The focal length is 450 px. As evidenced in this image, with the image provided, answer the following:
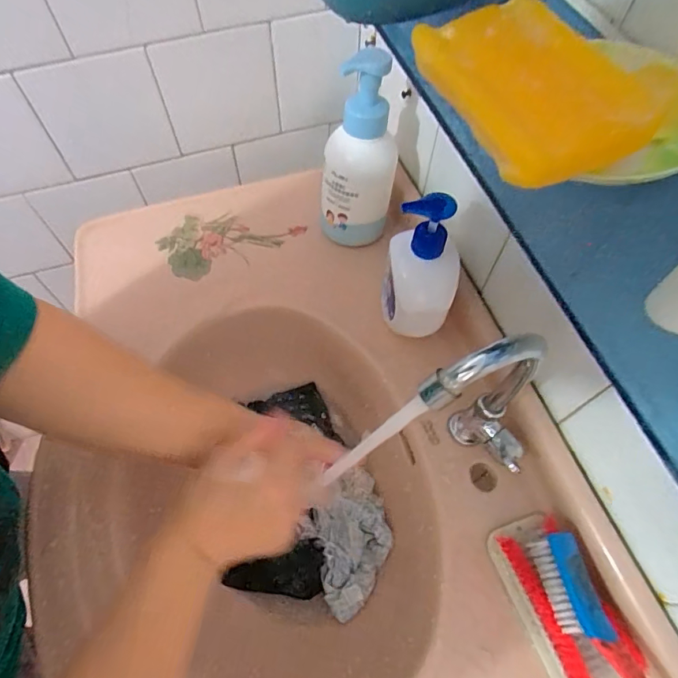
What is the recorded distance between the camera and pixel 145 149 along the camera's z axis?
61.8 cm

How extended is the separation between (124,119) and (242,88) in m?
0.159

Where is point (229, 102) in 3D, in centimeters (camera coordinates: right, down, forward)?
(-14.9, -31.9, 61.3)

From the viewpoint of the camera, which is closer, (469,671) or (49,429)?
(49,429)

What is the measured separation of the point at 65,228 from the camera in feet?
2.183

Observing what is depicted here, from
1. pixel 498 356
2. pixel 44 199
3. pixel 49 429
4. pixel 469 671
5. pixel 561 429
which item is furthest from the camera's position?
pixel 44 199

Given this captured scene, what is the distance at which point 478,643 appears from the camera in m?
0.358

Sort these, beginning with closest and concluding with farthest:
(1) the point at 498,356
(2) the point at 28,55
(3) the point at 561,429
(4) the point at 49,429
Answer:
1. (1) the point at 498,356
2. (4) the point at 49,429
3. (3) the point at 561,429
4. (2) the point at 28,55

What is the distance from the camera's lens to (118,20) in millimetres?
491

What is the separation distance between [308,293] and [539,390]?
0.270 m

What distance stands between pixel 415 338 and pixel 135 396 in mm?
293

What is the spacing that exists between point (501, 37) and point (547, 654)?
0.427 m

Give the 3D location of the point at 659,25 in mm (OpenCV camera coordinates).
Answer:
(165, -162, 247)

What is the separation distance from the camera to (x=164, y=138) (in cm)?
61.6

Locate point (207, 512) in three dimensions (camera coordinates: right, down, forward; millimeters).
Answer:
(-93, 122, 304)

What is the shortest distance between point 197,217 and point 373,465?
0.386 m

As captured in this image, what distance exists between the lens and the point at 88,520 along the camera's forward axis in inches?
15.13

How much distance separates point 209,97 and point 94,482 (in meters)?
0.499

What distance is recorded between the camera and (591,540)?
0.385m

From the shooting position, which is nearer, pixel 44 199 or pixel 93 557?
pixel 93 557

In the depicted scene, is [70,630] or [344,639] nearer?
[70,630]

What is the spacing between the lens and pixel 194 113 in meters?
0.607

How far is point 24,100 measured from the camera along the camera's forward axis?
1.709 ft
